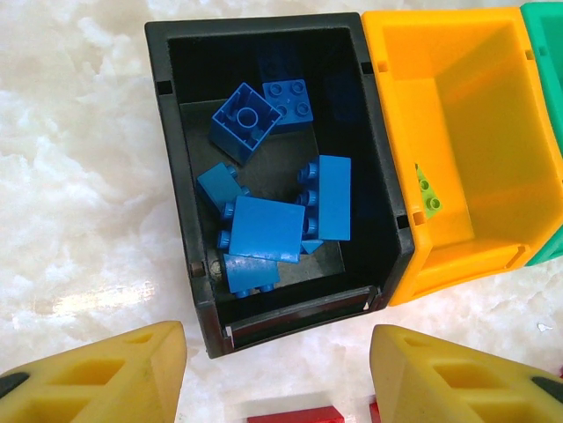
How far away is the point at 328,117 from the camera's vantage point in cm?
23.8

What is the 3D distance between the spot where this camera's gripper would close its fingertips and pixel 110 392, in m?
0.046

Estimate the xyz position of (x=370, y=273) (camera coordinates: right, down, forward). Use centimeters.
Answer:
(6.1, 3.8, 22.3)

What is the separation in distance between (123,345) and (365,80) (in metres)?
0.179

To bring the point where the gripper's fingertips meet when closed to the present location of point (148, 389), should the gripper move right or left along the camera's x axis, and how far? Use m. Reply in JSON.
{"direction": "left", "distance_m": 0.026}

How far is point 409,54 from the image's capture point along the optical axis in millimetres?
241

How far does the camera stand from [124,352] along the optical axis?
73 millimetres

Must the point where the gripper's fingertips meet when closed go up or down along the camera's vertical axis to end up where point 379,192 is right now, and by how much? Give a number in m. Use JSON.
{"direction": "up", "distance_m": 0.047}

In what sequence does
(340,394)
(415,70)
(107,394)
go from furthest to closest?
(415,70)
(340,394)
(107,394)

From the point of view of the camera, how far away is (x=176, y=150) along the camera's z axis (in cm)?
16.6

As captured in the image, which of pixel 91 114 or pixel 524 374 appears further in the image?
pixel 91 114

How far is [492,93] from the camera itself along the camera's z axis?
25.0cm

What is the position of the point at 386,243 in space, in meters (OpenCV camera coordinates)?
(0.064, 0.017, 0.199)

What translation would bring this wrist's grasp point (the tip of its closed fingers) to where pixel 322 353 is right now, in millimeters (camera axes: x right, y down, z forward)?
(33, 67, 158)

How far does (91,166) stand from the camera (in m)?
0.230

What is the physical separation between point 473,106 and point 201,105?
20.8cm

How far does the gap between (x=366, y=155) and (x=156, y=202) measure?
14.2 cm

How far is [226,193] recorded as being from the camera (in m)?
0.214

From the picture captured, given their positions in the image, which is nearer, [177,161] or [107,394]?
[107,394]

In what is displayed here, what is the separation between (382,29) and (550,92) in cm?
12.3

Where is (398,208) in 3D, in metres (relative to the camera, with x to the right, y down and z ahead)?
(0.067, -0.003, 0.190)

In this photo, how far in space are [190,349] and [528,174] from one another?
10.22 inches

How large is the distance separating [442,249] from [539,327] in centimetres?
12.5

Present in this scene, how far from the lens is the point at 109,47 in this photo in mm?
241

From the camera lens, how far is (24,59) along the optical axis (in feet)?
0.746

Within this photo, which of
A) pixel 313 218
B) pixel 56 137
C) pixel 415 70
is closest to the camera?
pixel 313 218
